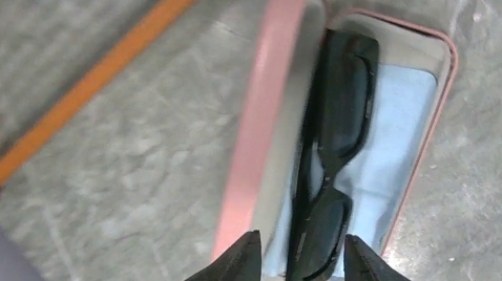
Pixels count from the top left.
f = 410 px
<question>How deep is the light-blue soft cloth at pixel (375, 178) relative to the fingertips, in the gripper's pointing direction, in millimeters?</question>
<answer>The axial distance from the jaws to the light-blue soft cloth at pixel (375, 178) is 84 mm.</answer>
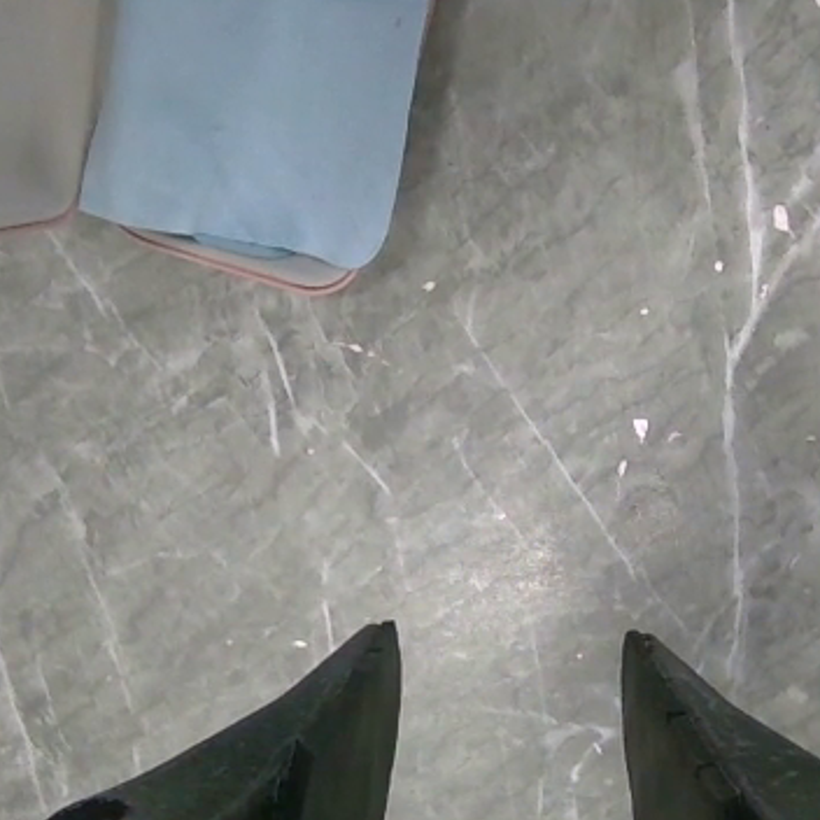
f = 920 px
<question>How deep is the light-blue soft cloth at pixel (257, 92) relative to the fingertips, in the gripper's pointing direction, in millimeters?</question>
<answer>The axial distance from the jaws to the light-blue soft cloth at pixel (257, 92) is 149 mm.</answer>
